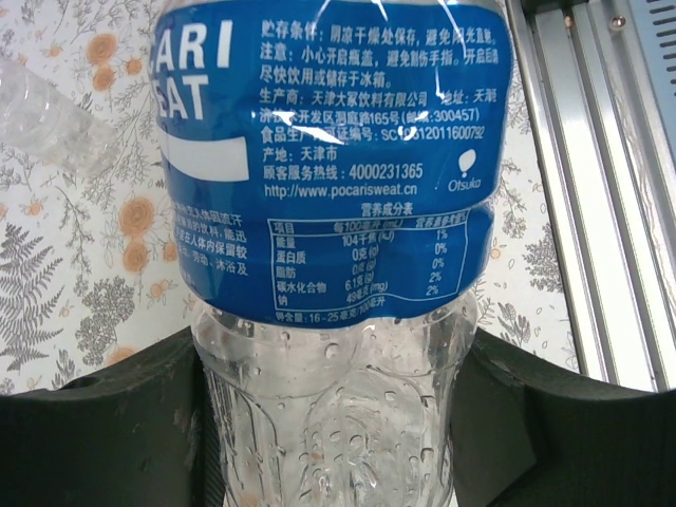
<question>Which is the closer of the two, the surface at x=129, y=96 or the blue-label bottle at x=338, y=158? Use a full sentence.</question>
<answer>Between the surface at x=129, y=96 and the blue-label bottle at x=338, y=158, the one that comes first in depth is the blue-label bottle at x=338, y=158.</answer>
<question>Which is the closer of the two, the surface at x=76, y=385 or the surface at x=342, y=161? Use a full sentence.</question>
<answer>Between the surface at x=76, y=385 and the surface at x=342, y=161, the one that comes first in depth is the surface at x=342, y=161.</answer>
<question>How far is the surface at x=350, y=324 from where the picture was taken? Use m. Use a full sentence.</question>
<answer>The camera sees the surface at x=350, y=324 at a depth of 0.067 m.</answer>
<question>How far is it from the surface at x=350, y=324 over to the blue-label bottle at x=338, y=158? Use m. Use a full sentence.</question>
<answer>From the surface at x=350, y=324 to the blue-label bottle at x=338, y=158 it is 0.027 m.</answer>
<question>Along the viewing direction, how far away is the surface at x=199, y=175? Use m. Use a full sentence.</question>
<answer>The surface at x=199, y=175 lies at roughly 0.060 m from the camera.</answer>
